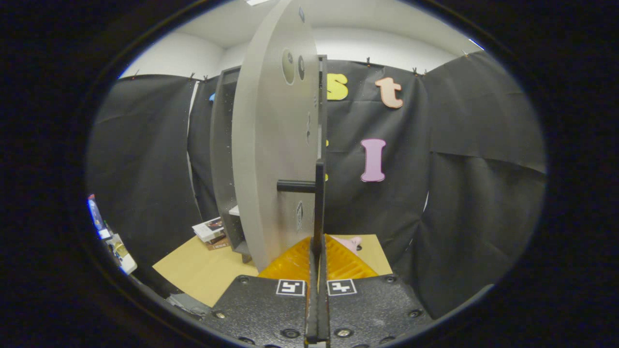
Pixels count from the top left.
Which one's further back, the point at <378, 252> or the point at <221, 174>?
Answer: the point at <378, 252>
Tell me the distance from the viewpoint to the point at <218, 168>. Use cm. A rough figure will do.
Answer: Estimated at 50cm.
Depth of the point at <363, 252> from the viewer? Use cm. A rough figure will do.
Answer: The point at <363, 252> sits about 74cm away.
